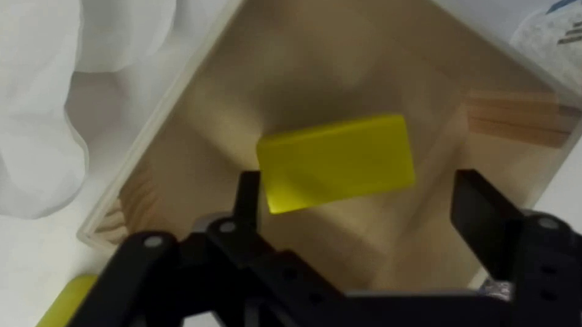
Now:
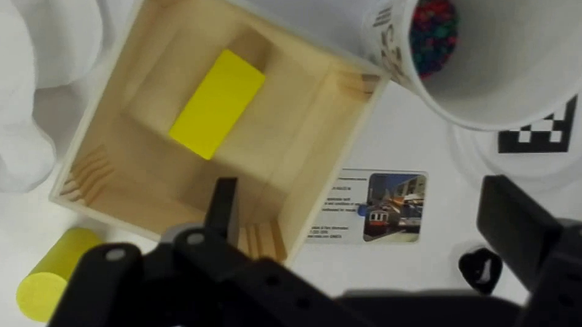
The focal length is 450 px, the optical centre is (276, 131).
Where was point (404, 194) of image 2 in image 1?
hidden
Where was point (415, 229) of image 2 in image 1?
hidden
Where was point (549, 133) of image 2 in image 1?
out of view
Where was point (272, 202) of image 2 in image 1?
[364, 267]
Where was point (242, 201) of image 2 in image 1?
[323, 261]
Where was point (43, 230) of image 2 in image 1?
[43, 273]
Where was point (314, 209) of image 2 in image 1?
hidden
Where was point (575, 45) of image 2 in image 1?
out of view
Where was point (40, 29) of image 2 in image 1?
out of view
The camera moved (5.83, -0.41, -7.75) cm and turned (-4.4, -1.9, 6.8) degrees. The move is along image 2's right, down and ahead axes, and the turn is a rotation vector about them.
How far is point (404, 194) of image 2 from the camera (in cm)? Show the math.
Same point in image 1: hidden, so can't triangulate
Estimated depth: about 31.1 cm
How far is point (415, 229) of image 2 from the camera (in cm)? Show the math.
Same point in image 1: hidden, so can't triangulate
Estimated depth: about 31.7 cm
